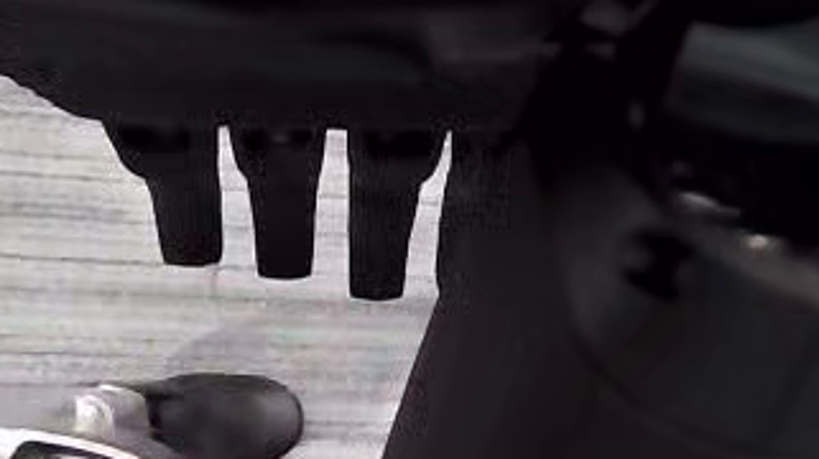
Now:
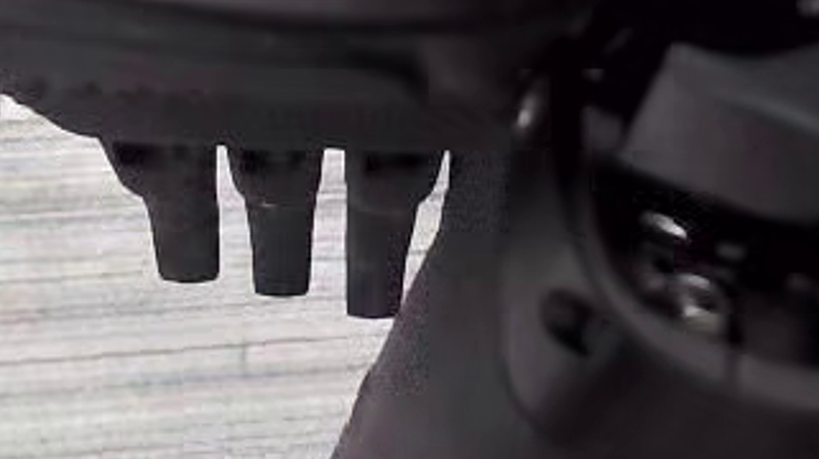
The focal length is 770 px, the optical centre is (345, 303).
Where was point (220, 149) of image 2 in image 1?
on the gripper
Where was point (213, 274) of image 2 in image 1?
on the gripper
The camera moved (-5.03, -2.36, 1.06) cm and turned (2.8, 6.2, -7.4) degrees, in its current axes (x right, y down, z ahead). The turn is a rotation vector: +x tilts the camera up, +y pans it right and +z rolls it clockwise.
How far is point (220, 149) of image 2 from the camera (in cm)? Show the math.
Match in image 1: it moves with the camera, so can't triangulate
Estimated depth ≈ 6.7 cm
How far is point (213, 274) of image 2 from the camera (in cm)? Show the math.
Match in image 1: it moves with the camera, so can't triangulate
Estimated depth ≈ 6.6 cm
